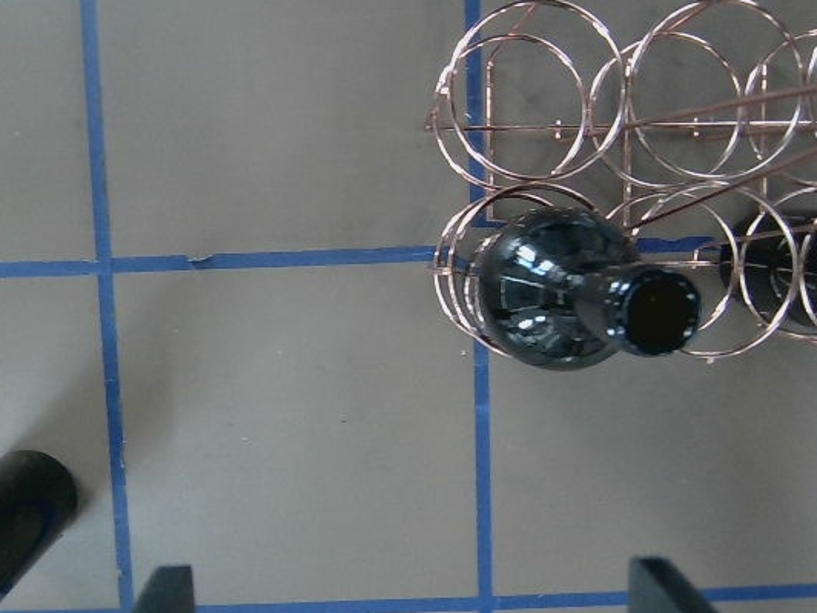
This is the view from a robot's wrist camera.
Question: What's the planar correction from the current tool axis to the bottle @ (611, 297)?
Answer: 6.6 cm to the right, 5.8 cm up.

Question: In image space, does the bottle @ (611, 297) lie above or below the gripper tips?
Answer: Above.

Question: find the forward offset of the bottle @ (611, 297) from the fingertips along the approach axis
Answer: 6.1 cm.

